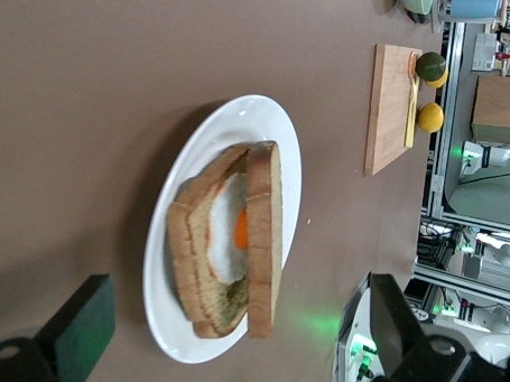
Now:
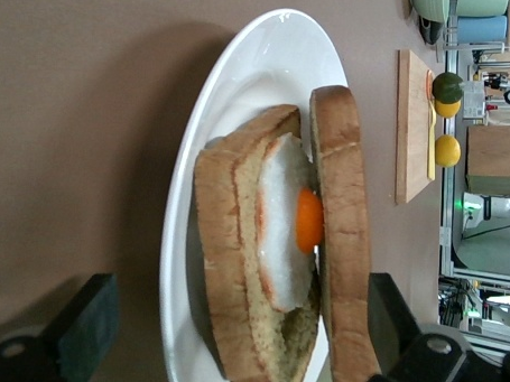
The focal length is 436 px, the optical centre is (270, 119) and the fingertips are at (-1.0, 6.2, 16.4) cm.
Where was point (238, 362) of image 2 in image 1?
[194, 313]
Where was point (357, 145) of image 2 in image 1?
[267, 195]
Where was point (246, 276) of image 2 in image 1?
[197, 269]
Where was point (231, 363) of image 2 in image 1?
[191, 313]
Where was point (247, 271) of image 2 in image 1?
[198, 266]
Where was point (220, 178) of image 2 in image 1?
[179, 222]
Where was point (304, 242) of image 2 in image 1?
[240, 244]
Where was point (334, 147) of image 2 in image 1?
[254, 195]
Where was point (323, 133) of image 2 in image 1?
[249, 186]
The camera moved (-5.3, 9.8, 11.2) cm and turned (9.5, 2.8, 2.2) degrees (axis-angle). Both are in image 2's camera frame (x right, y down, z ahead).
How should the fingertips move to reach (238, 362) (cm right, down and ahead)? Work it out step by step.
Match in image 1: (194, 313)
Lens distortion: small
Without the rotation = (194, 313) rotated by (-9.5, -2.8, -2.2) degrees = (173, 414)
Shift in x = 173 - 238 = -65 px
Pixels from centre = 173 - 270 = -97 px
Depth = (focal length * move right - pixels from centre * move ahead) / shift = (436 * (-5.3) - (-97) * 11.2) / (-65) = (-2310.8 - (-1086.4)) / (-65) = -1224.4 / (-65) = 18.8 cm
Right of the camera = (x - centre x) * depth / focal length = (238 - 270) * 18.8 / 436 = -1.4 cm
Down from the camera = (y - centre y) * depth / focal length = (362 - 119) * 18.8 / 436 = 10.5 cm
From the fingertips = (right, down, depth) - fingertips = (-1.4, 10.5, 18.8) - (-1.0, 6.2, 16.4) = (-0.4, 4.3, 2.4) cm
Is that point where the fingertips would close? no
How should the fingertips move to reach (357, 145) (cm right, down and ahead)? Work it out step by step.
Match in image 1: (267, 195)
Lens distortion: small
Without the rotation = (267, 195) rotated by (-9.5, -2.8, -2.2) degrees = (250, 273)
Shift in y = 273 - 145 = 128 px
Pixels from centre = 273 - 119 = 154 px
Depth = (focal length * move down - pixels from centre * move ahead) / shift = (436 * 9.8 - 154 * 11.2) / 128 = (4272.8 - 1724.8) / 128 = 2548 / 128 = 19.9 cm
Right of the camera = (x - centre x) * depth / focal length = (357 - 270) * 19.9 / 436 = 4.0 cm
Down from the camera = (y - centre y) * depth / focal length = (145 - 119) * 19.9 / 436 = 1.2 cm
From the fingertips = (right, down, depth) - fingertips = (4.0, 1.2, 19.9) - (-1.0, 6.2, 16.4) = (5.0, -5.0, 3.5) cm
Is that point where the fingertips would close? no
